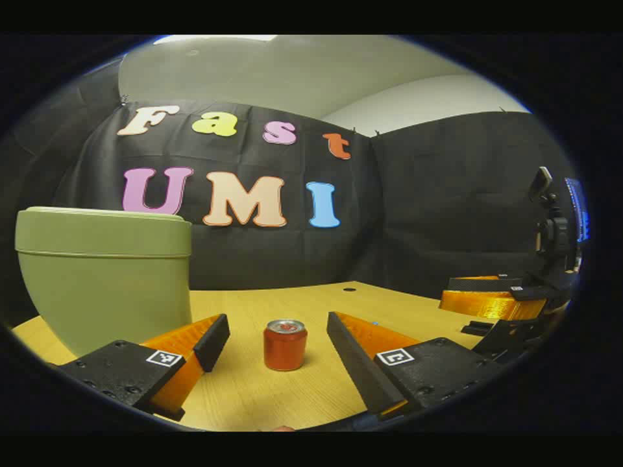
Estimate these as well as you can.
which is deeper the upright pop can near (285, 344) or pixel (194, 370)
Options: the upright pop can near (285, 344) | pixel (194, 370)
the upright pop can near (285, 344)
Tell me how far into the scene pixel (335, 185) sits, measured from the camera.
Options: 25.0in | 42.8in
42.8in
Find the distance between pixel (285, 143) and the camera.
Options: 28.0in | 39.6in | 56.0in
39.6in
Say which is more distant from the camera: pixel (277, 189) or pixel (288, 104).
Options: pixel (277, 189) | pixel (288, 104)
pixel (288, 104)
